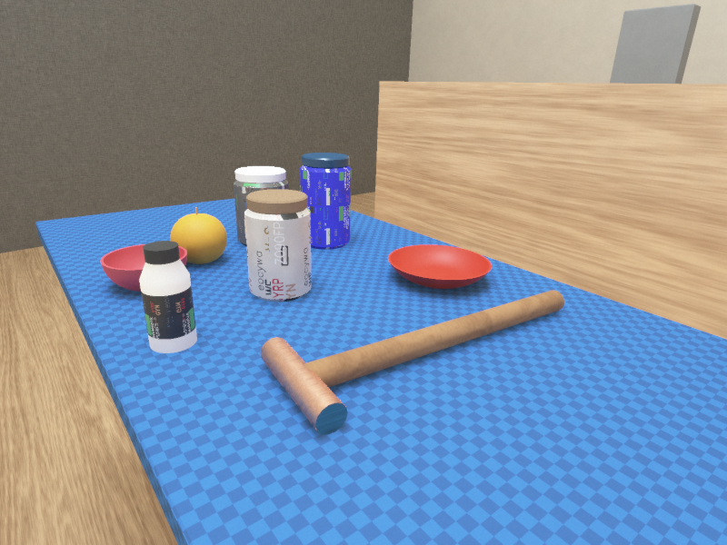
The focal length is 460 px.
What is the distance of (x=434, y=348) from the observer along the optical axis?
1.453 feet

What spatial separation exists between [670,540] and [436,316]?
29.6 centimetres

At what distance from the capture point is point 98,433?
1.415 meters

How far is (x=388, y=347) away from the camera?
1.368ft

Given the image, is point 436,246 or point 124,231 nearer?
point 436,246

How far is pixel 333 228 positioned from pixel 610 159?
1.644ft

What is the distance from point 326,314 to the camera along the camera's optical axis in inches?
20.73

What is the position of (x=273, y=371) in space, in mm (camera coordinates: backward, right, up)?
(-394, -76, -84)

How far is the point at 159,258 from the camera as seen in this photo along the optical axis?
41.4cm

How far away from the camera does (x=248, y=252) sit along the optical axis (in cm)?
54.5

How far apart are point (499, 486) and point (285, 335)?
25.5cm

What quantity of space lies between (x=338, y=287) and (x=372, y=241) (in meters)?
0.207

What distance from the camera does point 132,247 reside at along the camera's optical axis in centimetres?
60.7

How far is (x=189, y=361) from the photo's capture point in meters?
0.430

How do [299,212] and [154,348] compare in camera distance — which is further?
[299,212]

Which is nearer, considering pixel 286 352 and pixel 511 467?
pixel 511 467

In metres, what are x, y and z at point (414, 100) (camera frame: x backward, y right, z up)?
(-1.139, 0.126, 0.422)
